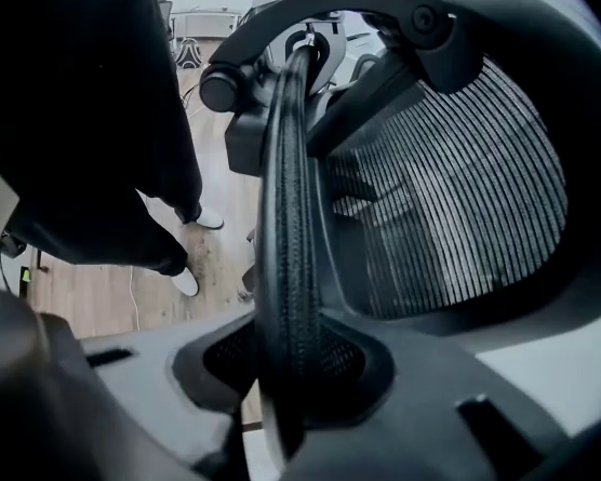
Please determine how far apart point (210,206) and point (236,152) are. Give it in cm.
85.6 cm
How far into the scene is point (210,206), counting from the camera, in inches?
40.8 in
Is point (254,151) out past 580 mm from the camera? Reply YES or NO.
NO
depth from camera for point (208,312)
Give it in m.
0.884 m
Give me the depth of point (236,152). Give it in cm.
32.9 cm
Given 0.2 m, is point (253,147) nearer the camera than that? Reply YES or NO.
NO
